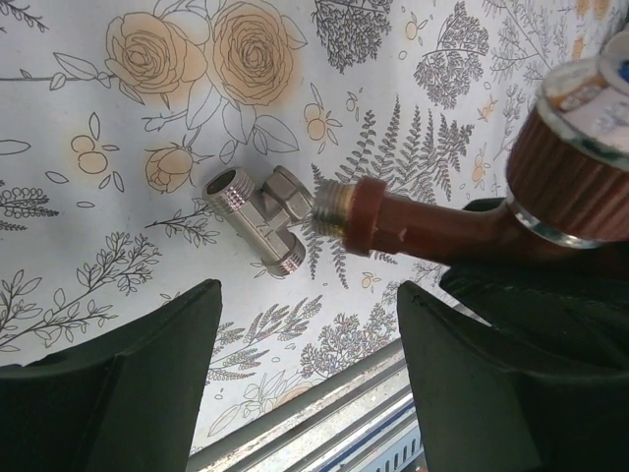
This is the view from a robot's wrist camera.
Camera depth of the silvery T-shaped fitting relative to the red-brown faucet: farther.
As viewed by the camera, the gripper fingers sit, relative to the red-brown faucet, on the left.
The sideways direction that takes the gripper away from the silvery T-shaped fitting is right.
